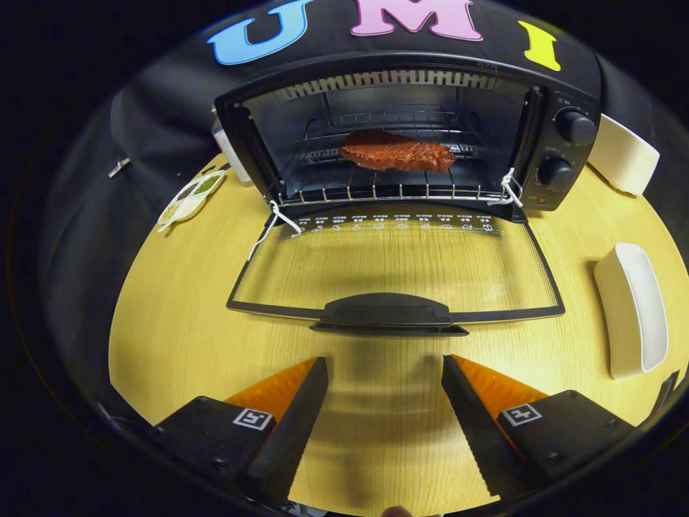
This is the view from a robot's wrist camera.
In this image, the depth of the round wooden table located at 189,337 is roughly 21.8 centimetres.
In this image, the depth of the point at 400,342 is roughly 16.6 centimetres.
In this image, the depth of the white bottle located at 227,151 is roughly 30.9 centimetres.
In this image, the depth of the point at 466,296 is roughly 17.1 centimetres.
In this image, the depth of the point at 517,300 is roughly 15.6 centimetres.
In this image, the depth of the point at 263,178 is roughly 22.2 centimetres.
